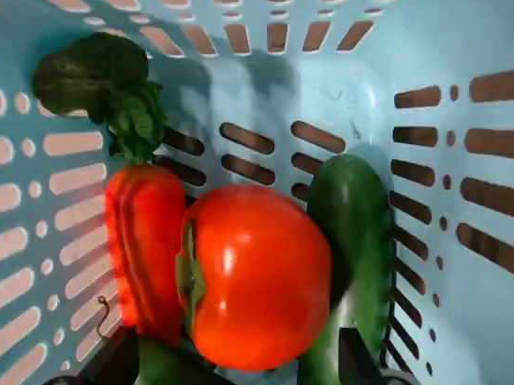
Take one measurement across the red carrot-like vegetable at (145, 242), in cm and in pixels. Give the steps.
Physical size ≈ 9.2 cm
Opposite edges: (145, 164), (145, 333)
Size in pixels = 333 - 164 = 169 px
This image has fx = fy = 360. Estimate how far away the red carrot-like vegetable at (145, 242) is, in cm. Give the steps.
Distance from the camera = focal length × physical size / size in pixels = 360 × 9.2 / 169 = 19.6 cm
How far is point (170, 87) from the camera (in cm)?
20.4
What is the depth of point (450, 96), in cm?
12.6
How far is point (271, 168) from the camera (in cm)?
21.5
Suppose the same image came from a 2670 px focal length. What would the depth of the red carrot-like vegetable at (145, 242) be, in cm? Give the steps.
Distance from the camera = focal length × physical size / size in pixels = 2670 × 9.2 / 169 = 145.3 cm
